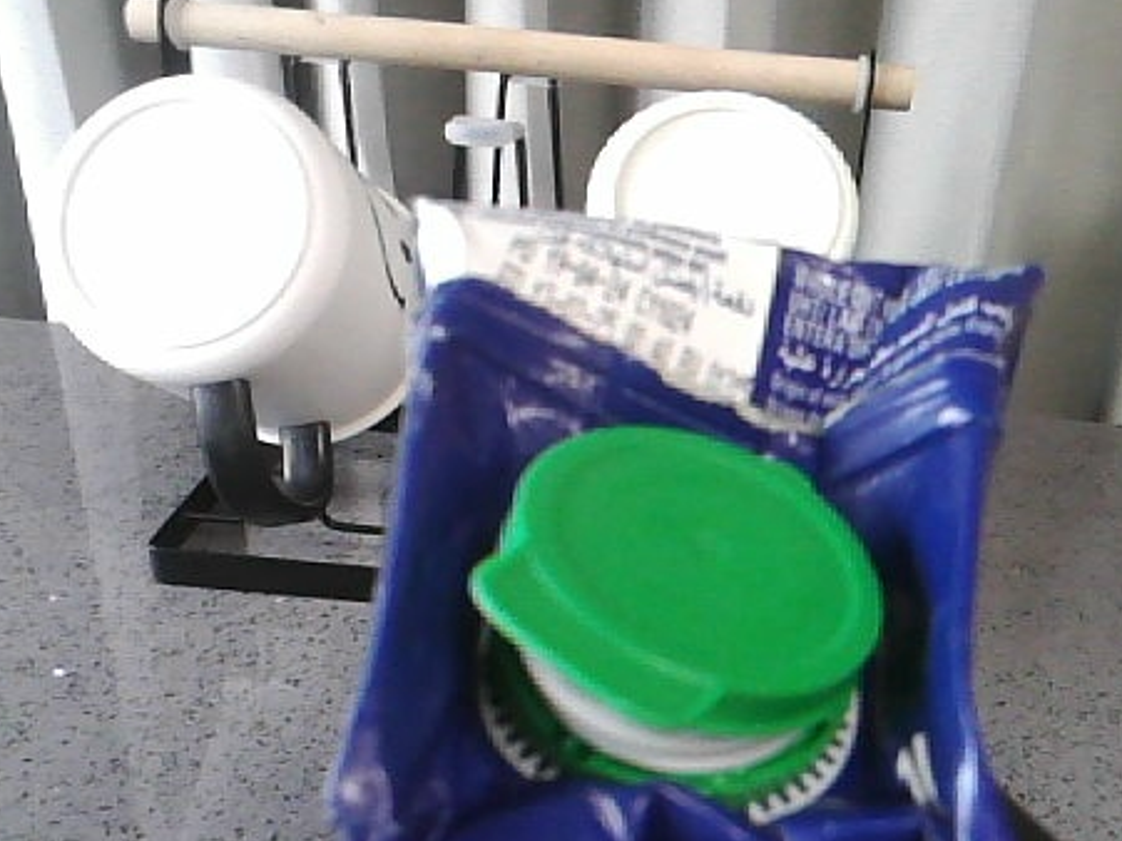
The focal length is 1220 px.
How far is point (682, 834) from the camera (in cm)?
8.9
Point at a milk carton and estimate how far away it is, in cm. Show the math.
Position in the image: (695, 794)
Opposite edges: (364, 682), (973, 697)
Size in pixels = √((973 − 364)² + (697 − 682)²) = 609 px
Physical size ≈ 4.5 cm
Depth = focal length × physical size / size in pixels = 1220 × 4.5 / 609 = 9.0 cm
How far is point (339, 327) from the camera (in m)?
0.339
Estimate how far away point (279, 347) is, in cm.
32.6
